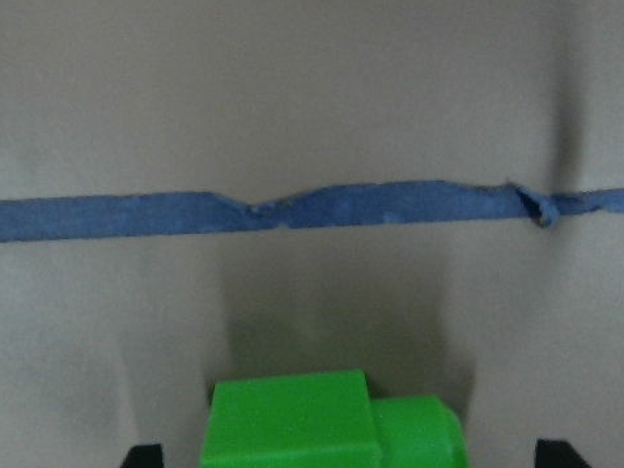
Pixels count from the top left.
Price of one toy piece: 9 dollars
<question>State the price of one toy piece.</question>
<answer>9 dollars</answer>
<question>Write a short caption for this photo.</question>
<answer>Green shapes below a strip of blue tape</answer>
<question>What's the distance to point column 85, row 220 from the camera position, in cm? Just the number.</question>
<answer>14.1</answer>
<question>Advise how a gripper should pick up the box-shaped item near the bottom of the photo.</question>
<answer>Grip it by opposite flat sides</answer>
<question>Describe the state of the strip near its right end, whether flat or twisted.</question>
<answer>Twisted</answer>
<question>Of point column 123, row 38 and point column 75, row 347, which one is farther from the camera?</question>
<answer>point column 75, row 347</answer>
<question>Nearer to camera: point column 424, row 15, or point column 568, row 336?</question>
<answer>point column 424, row 15</answer>
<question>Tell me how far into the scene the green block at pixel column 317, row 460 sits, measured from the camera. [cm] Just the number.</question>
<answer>12.6</answer>
